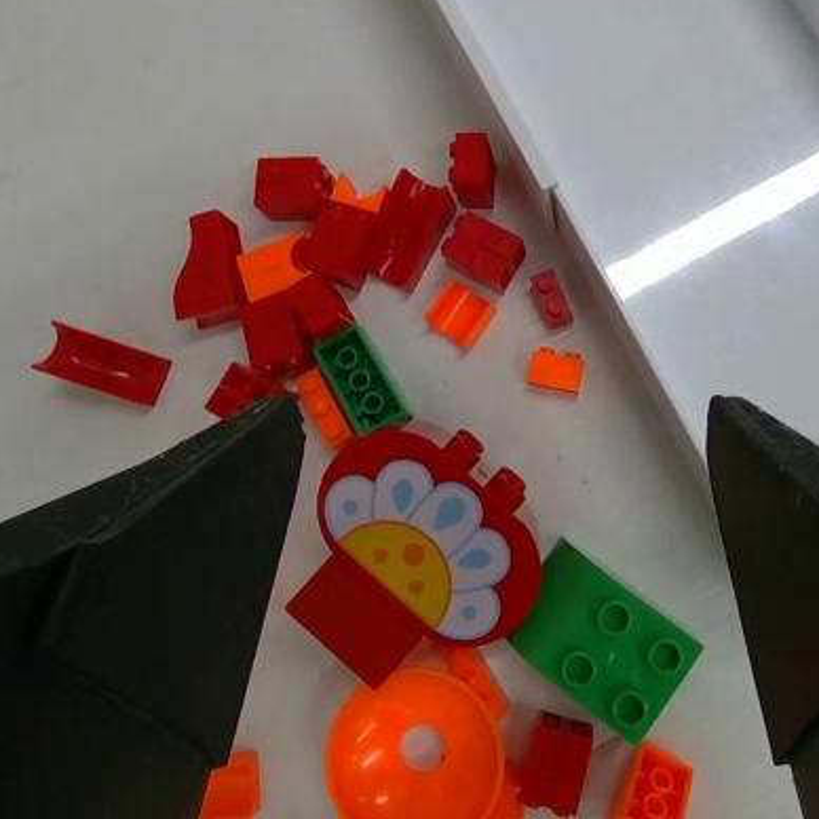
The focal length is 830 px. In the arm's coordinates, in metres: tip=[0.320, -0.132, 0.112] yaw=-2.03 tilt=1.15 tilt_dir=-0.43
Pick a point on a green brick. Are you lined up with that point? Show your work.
Green brick: pixel (600, 644)
Going straight down, the gripper lands at: (539, 463)
Offset right in the picture ≈ 0.016 m
Offset up in the picture ≈ -0.049 m
Picture right, in the arm's axes = (cos(yaw), sin(yaw)) = (cos(-2.03), sin(-2.03)) = (-0.443, -0.896)
Picture up, in the arm's axes = (-sin(yaw), cos(yaw)) = (0.896, -0.443)
Move = offset right × picture right + offset up × picture up = 0.016 × (-0.443, -0.896) + (-0.049) × (0.896, -0.443) = (-0.051, 0.007) m
Target = tip + move = (0.320, -0.132) + (-0.051, 0.007) = (0.269, -0.125) m
Distance to move = √((-0.051)² + 0.007²) = 0.051 m
Lined up (within 0.02 m)? 0.051 ≥ 0.02, so no
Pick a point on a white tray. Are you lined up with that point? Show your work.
White tray: pixel (803, 248)
Going straight down, the gripper lands at: (539, 463)
Offset right in the picture ≈ 0.081 m
Offset up in the picture ≈ 0.062 m
Picture right, in the arm's axes = (cos(yaw), sin(yaw)) = (cos(-2.03), sin(-2.03)) = (-0.443, -0.896)
Picture up, in the arm's axes = (-sin(yaw), cos(yaw)) = (0.896, -0.443)
Move = offset right × picture right + offset up × picture up = 0.081 × (-0.443, -0.896) + 0.062 × (0.896, -0.443) = (0.020, -0.100) m
Target = tip + move = (0.320, -0.132) + (0.020, -0.100) = (0.340, -0.232) m
Distance to move = √(0.020² + (-0.100)²) = 0.102 m
Lined up (within 0.02 m)? 0.102 ≥ 0.02, so no
